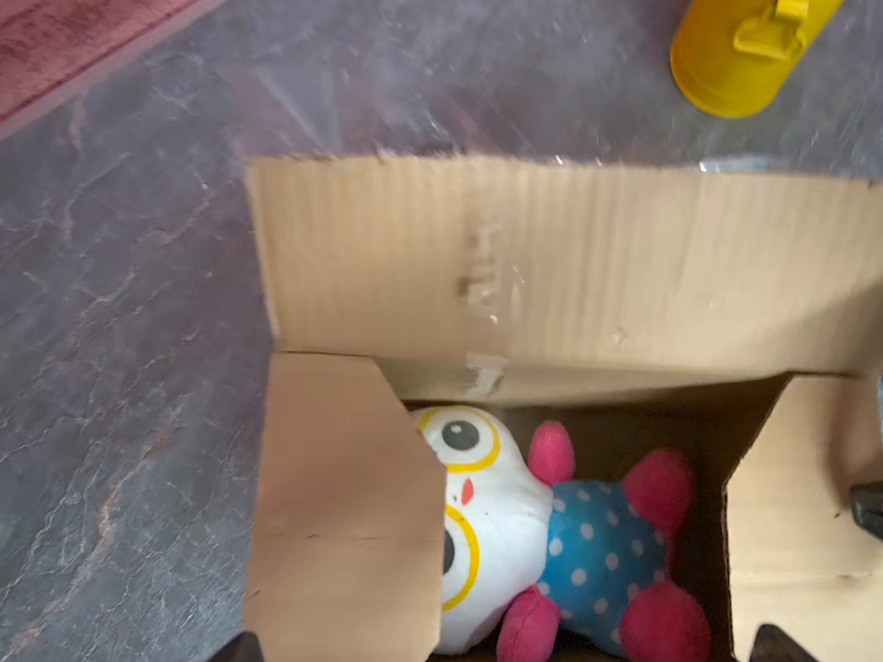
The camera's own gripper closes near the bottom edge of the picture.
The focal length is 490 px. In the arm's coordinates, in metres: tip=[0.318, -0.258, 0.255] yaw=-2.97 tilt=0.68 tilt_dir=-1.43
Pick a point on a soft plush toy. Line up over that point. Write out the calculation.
Soft plush toy: at (540, 539)
Spot straight below the gripper: (495, 559)
Gap right in the image ≈ 0.023 m
Gap up in the image ≈ 0.008 m
Image right, in the arm's axes = (cos(yaw), sin(yaw)) = (cos(-2.97), sin(-2.97)) = (-0.985, -0.171)
Image up, in the arm's axes = (-sin(yaw), cos(yaw)) = (0.171, -0.985)
Move = gap right × image right + gap up × image up = 0.023 × (-0.985, -0.171) + 0.008 × (0.171, -0.985) = (-0.021, -0.012) m
Target = tip + move = (0.318, -0.258) + (-0.021, -0.012) = (0.297, -0.270) m
Length of the move = √((-0.021)² + (-0.012)²) = 0.024 m
Lined up to begin with (within 0.02 m)? 0.024 ≥ 0.02, so no
